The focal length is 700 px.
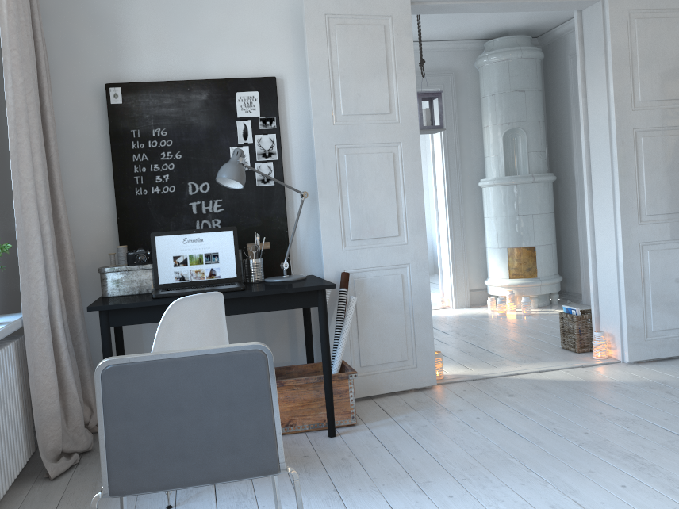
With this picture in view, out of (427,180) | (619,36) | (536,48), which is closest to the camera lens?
(619,36)

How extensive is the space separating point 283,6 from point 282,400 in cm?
224

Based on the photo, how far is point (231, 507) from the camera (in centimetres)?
270

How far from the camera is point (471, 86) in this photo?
296 inches

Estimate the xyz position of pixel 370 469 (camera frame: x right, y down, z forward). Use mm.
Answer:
(129, 915, 3002)

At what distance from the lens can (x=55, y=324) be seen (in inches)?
126

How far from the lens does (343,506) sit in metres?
2.64

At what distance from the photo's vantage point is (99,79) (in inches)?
152

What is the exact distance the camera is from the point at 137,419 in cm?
168

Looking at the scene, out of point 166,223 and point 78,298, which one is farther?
point 166,223

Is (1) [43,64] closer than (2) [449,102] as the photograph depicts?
Yes

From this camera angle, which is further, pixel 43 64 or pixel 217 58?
pixel 217 58

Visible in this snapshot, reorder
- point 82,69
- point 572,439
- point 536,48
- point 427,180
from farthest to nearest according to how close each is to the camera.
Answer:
point 427,180
point 536,48
point 82,69
point 572,439

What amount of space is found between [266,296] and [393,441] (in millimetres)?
914

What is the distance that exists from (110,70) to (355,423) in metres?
2.35

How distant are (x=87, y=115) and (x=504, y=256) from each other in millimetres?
4556

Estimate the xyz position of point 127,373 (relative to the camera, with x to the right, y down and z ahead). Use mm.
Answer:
(-501, 282, 1647)

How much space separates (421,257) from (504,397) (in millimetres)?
929

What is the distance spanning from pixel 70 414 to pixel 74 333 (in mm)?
462

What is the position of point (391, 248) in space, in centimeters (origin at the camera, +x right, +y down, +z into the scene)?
(30, -4, 414)

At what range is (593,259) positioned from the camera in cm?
484

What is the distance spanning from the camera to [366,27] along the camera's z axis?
4.05 m

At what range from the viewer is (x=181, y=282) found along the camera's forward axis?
3630 mm
